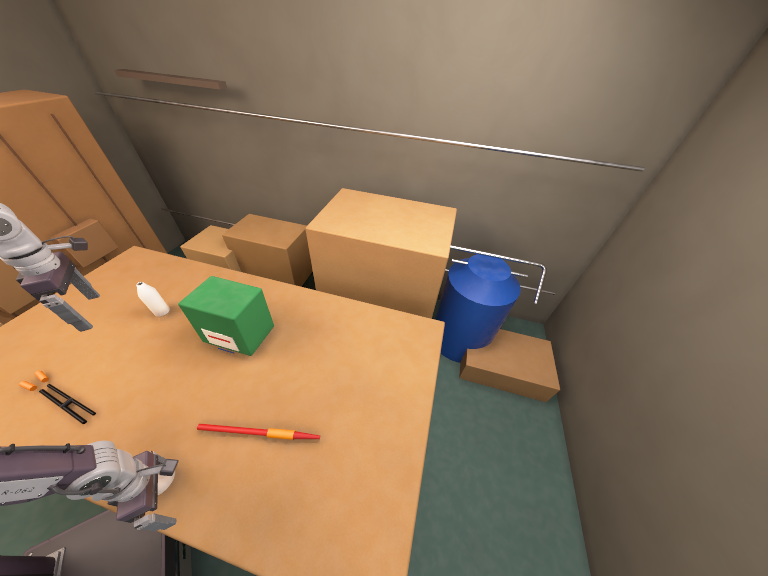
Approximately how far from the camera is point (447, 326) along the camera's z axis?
1.73 metres

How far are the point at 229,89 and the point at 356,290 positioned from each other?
1.43 metres

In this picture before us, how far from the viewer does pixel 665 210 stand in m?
1.23

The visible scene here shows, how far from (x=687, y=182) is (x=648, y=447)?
1102 millimetres

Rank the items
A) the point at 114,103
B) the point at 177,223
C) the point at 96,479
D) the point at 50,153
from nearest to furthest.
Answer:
the point at 96,479 → the point at 50,153 → the point at 114,103 → the point at 177,223

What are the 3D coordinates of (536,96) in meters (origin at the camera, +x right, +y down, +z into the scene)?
(0.711, -0.893, 1.258)

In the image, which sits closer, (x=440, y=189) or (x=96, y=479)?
(x=96, y=479)

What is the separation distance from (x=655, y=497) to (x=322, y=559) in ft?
3.86

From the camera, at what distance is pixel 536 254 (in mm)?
1784

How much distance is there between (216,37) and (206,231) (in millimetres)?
1162

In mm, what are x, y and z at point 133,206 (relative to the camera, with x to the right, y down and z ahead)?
(-1696, -552, 1826)

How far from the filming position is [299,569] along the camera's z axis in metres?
0.64

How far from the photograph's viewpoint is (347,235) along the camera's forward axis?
4.199 ft

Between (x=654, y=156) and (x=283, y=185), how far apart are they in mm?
2132

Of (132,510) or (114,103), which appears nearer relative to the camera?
(132,510)

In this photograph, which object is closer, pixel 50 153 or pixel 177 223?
pixel 50 153

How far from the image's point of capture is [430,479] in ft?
4.54

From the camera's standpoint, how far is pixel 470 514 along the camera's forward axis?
129.4 cm

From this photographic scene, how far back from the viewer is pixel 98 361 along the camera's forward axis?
0.98 metres

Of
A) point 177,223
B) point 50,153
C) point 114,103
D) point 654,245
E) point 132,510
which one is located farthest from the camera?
point 177,223

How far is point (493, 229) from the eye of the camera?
174.9cm

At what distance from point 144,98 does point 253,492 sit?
7.244ft

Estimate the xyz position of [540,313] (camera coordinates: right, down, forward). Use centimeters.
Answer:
(122.0, 19.9, 210.3)
